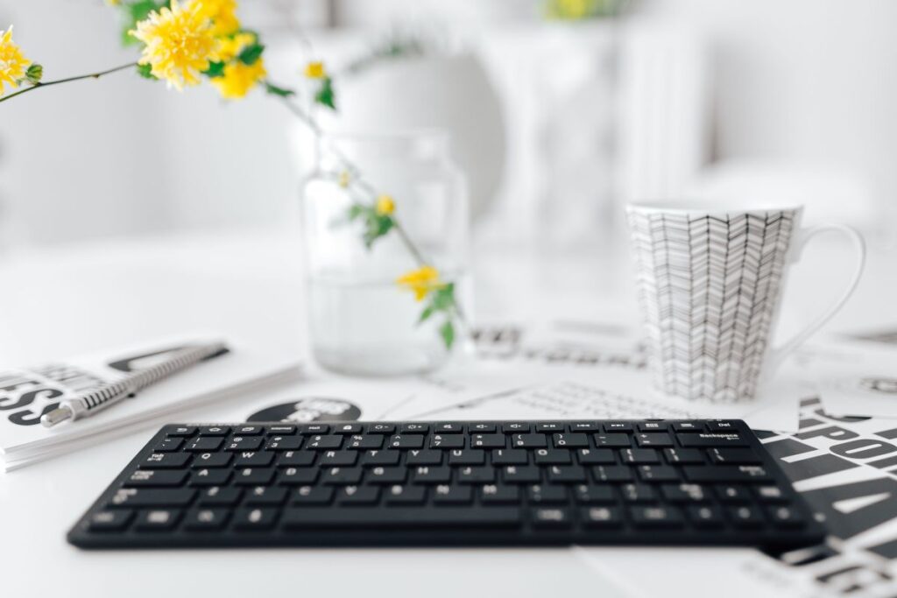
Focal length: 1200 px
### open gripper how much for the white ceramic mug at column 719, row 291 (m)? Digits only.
0.100

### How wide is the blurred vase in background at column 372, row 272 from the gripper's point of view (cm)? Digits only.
9.5

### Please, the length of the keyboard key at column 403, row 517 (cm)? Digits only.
9.2

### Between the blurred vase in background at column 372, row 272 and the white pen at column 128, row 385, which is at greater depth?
blurred vase in background

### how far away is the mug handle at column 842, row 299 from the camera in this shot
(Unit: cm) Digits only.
60.1

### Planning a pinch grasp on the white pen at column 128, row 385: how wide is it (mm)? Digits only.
9

